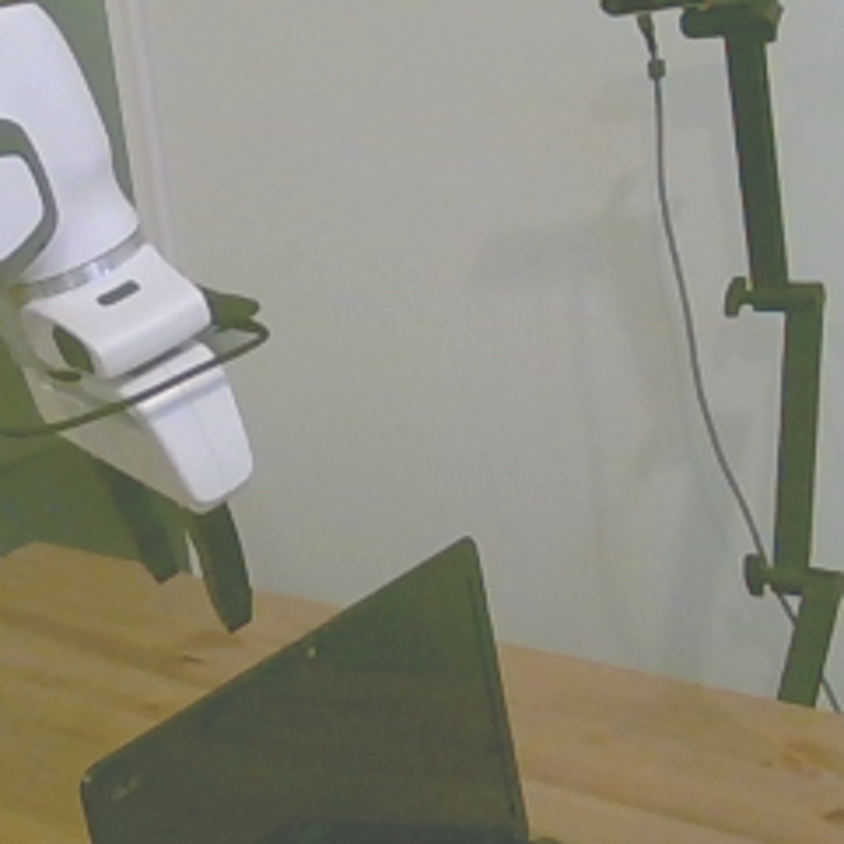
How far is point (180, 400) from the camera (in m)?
0.660
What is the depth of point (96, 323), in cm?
66.1
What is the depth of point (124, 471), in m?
0.807
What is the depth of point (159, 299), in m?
0.668
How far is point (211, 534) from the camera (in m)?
0.729
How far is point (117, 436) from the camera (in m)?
0.730
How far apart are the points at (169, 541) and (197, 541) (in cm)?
10.9
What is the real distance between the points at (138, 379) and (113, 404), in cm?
6.2
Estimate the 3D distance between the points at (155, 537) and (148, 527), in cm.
0.9
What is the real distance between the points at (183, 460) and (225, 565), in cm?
10.2
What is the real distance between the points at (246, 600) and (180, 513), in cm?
7.1
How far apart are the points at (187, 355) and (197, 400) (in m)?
0.023
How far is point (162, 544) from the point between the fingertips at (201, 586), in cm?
4.3
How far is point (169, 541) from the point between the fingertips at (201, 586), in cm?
4.3
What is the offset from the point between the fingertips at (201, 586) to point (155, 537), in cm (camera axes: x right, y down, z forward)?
-2.8, -2.6, 2.5
